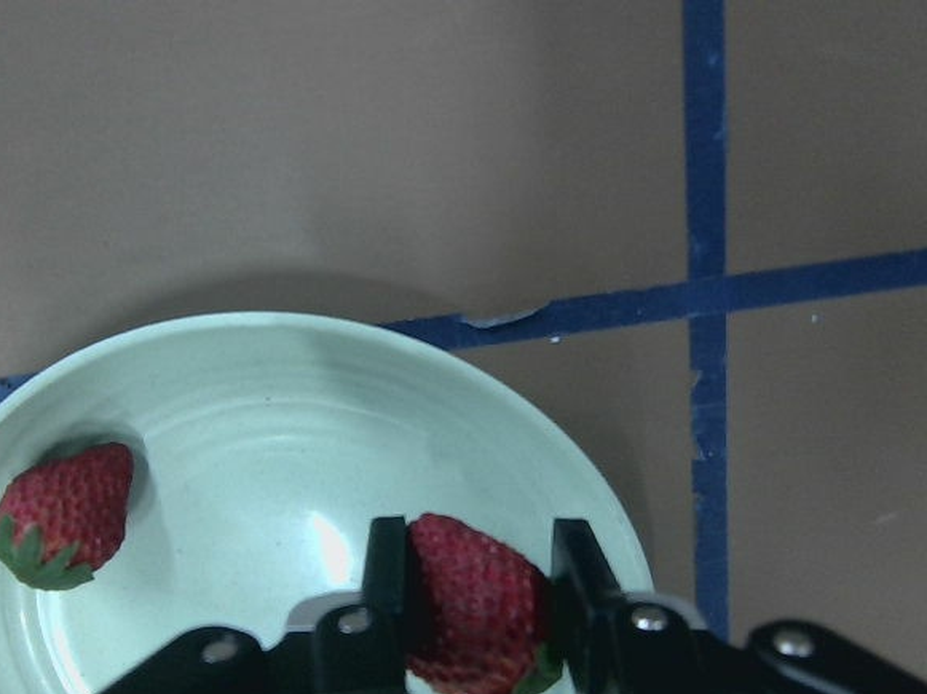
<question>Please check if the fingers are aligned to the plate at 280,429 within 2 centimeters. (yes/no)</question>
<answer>No.</answer>
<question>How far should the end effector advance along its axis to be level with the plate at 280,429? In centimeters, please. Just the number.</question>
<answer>4.1</answer>
